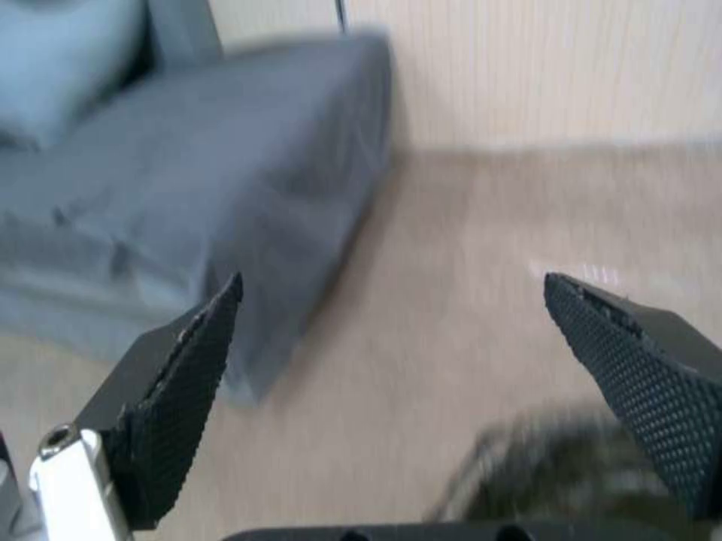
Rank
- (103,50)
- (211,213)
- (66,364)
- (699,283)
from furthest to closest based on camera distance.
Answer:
(103,50) → (66,364) → (699,283) → (211,213)

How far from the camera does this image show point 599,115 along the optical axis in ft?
3.18

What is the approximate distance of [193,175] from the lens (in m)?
0.53

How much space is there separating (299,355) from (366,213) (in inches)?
15.38

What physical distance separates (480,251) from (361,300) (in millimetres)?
273

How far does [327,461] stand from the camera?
0.57 meters

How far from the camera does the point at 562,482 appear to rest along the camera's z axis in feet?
0.79

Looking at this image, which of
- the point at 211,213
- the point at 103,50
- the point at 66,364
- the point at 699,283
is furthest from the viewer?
the point at 103,50

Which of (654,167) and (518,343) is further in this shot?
(654,167)

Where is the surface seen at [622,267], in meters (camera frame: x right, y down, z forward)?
(0.492, -0.015, 0.690)

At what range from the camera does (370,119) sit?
34.04 inches

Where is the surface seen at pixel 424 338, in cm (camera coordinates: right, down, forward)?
(11.9, 8.5, 68.7)

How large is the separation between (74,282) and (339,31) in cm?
79.6

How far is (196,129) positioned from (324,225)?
0.863ft

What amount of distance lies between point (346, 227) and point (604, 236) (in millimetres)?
528

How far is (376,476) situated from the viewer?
1.768 feet

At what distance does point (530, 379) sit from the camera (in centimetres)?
58.5

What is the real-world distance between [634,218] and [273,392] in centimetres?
78.1

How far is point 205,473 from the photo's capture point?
588mm

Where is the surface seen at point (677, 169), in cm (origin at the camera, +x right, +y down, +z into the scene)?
(73.4, -18.8, 84.9)

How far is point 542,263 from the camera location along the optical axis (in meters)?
0.74

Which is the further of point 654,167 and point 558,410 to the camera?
point 654,167
